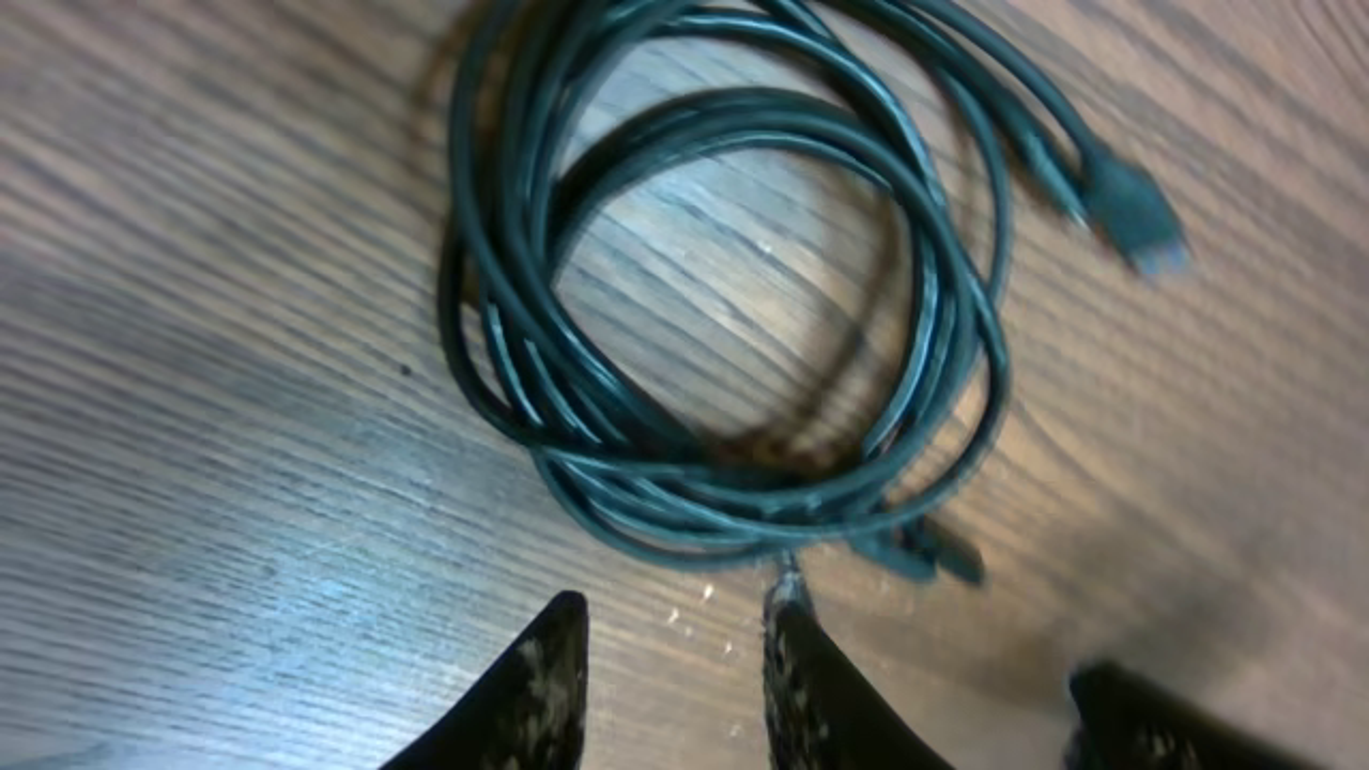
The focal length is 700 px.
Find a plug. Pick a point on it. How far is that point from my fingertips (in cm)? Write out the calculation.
Where the fingertips would meet: pixel (679, 632), depth ~ 9.5 cm
Plug: pixel (1134, 214), depth ~ 18.5 cm
Forward = object depth - fingertip depth = 18.5 - 9.5 = 9.0 cm
Right of the fingertips ~ 12.2 cm
Down from the fingertips ~ -8.0 cm
Distance = sqrt(forward**2 + right**2 + down**2) = sqrt(9.0**2 + 12.2**2 + (-8.0)**2) = 17.1 cm
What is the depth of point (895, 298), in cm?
17.2
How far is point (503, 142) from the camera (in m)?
0.131
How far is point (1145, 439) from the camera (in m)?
0.214
